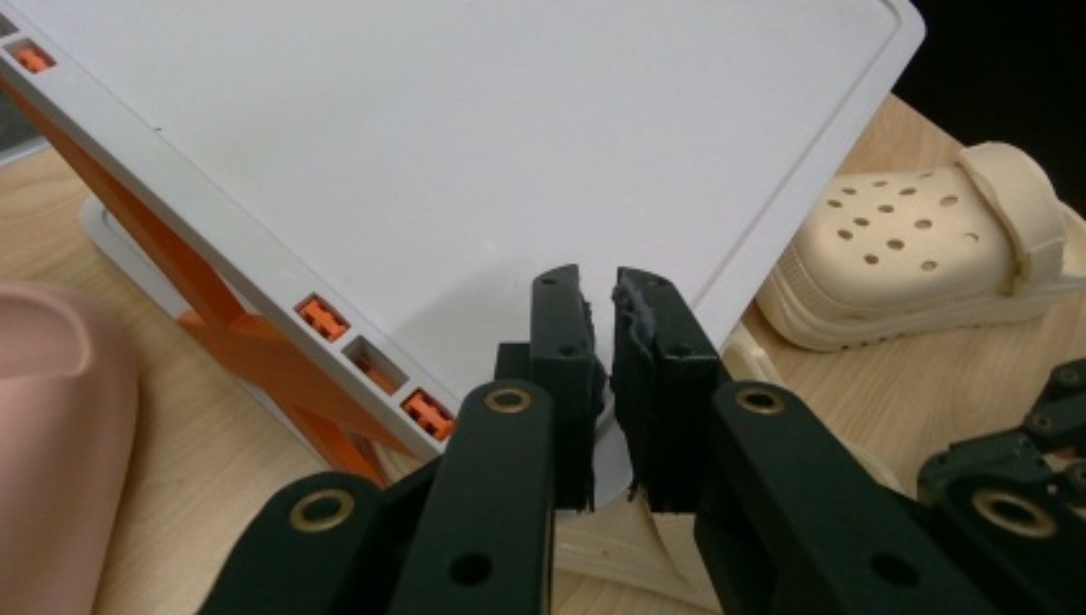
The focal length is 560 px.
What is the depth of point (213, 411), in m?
0.248
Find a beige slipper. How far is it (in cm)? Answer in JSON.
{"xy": [941, 249], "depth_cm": 30.4}
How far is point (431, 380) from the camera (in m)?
0.090
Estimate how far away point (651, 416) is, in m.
0.078
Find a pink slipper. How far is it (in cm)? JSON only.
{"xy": [65, 352], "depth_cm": 21.6}
